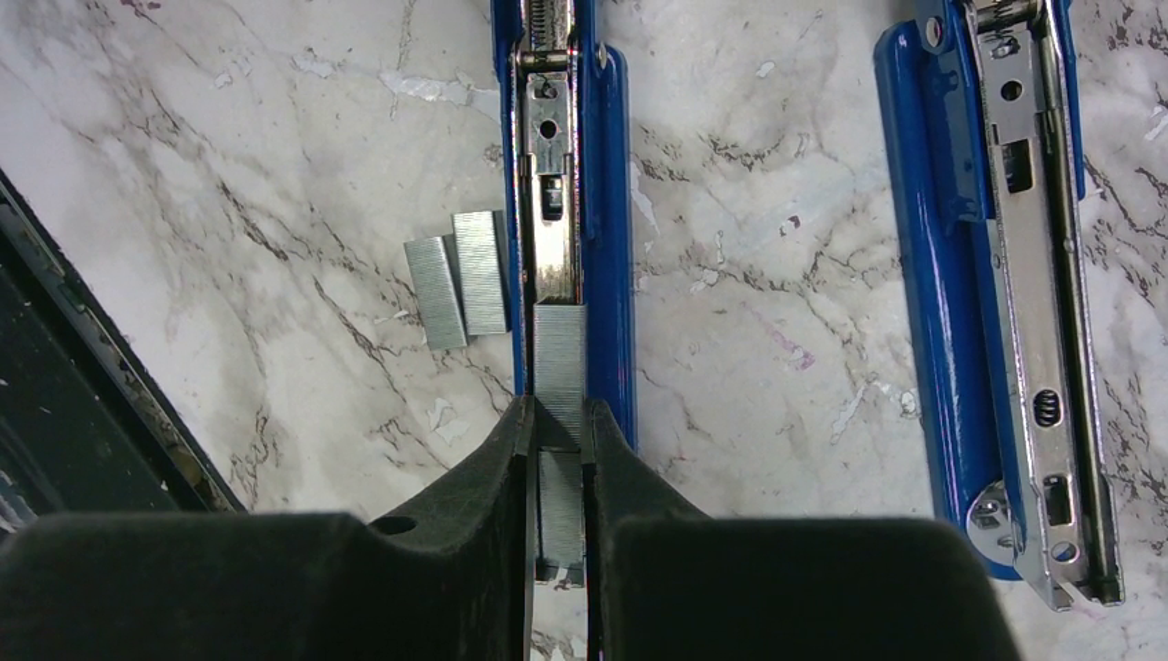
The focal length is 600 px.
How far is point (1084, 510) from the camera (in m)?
0.139
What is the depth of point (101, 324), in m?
0.204
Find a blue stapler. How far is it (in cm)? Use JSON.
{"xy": [975, 62], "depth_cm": 11.9}
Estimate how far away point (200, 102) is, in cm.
17.8
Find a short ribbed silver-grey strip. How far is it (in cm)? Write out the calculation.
Position in the image: (440, 310)
Edges: (424, 238), (447, 349)
Apparent size = √((447 − 424)² + (349 − 238)²) = 113 px
True size ≈ 3.3 cm
Distance from the camera = focal length × true size / apparent size = 600 × 3.3 / 113 = 17.5 cm
